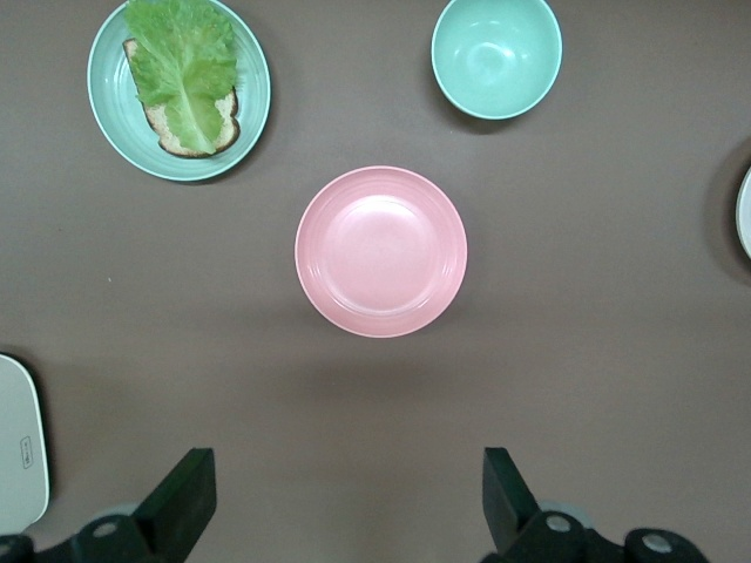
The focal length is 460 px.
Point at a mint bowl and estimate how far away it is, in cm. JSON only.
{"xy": [496, 49], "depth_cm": 49.6}
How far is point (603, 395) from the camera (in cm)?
57.0
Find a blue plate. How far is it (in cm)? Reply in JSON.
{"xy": [119, 110], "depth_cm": 50.5}
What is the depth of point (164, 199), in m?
0.531
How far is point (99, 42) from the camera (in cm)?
48.8
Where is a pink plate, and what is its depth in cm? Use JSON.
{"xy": [381, 241], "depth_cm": 53.5}
